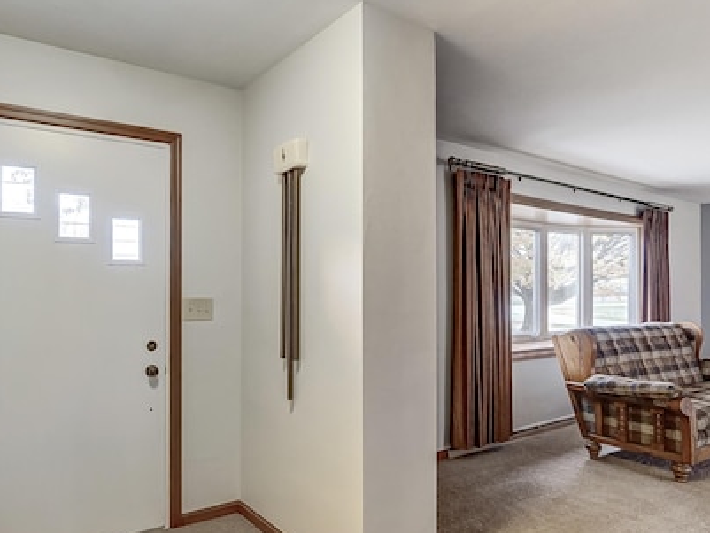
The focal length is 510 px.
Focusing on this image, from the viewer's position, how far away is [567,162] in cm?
469

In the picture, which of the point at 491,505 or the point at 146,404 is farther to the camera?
the point at 491,505

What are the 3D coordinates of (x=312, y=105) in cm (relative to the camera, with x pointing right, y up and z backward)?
(-20, 72, -230)

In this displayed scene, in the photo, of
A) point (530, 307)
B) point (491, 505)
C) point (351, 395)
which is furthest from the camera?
point (530, 307)

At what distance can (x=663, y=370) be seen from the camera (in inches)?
179

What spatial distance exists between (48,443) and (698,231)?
290 inches

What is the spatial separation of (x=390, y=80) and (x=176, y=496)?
2251 mm

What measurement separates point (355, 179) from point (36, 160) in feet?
4.79

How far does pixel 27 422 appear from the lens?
2.13 metres

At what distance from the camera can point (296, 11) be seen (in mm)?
2094

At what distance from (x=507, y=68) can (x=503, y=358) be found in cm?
225

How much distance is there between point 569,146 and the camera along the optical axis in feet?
13.8

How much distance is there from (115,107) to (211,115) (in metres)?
0.51

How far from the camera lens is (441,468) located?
12.0 ft

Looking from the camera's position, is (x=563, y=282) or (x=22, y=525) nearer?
(x=22, y=525)

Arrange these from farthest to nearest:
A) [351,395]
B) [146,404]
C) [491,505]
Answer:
[491,505] → [146,404] → [351,395]

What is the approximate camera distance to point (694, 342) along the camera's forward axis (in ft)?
16.5

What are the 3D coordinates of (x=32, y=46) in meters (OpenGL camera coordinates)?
(-1.48, 1.01, -2.21)

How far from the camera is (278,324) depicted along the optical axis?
8.23 ft

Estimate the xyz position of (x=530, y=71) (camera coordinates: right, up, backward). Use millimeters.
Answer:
(882, 997, -2786)

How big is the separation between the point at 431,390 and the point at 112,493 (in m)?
1.62

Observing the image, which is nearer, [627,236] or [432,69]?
[432,69]

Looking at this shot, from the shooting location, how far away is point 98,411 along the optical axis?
232cm
